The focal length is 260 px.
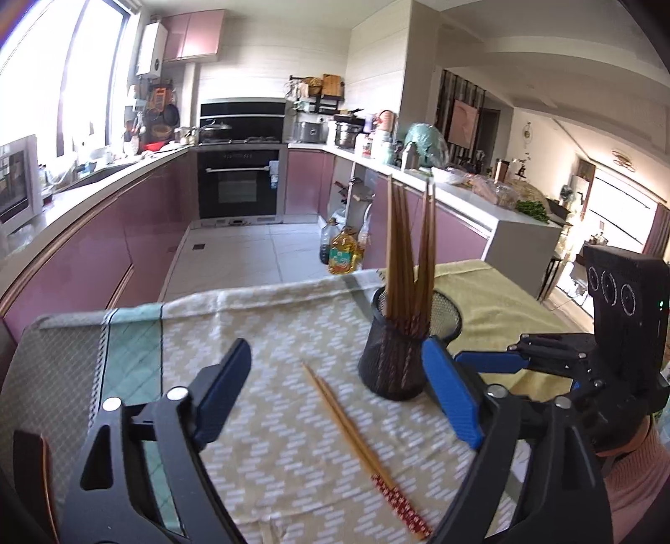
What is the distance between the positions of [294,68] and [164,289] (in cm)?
246.5

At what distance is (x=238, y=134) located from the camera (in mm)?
2149

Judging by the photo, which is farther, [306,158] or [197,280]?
[306,158]

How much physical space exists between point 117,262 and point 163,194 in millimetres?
789

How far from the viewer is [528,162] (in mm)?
3511

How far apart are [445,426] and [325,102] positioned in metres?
2.94

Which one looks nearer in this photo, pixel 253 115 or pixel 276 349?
pixel 276 349

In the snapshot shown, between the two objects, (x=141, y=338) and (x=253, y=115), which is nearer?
(x=141, y=338)

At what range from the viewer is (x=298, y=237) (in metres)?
2.26

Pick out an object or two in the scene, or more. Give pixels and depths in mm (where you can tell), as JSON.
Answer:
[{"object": "patterned green-and-beige cloth", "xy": [268, 317], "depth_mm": 322}, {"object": "black mesh holder", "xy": [398, 359]}]

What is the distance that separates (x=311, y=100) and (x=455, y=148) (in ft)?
7.20

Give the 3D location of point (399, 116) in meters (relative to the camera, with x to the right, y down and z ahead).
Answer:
(0.451, -1.105, 1.567)

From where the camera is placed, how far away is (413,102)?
153.0 centimetres

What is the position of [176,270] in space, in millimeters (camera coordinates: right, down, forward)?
(-1145, -4, 1586)

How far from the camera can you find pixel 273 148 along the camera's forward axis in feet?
6.69

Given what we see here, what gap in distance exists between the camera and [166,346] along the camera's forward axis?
0.811ft

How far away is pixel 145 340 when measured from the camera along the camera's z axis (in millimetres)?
242

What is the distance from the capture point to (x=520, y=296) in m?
0.44
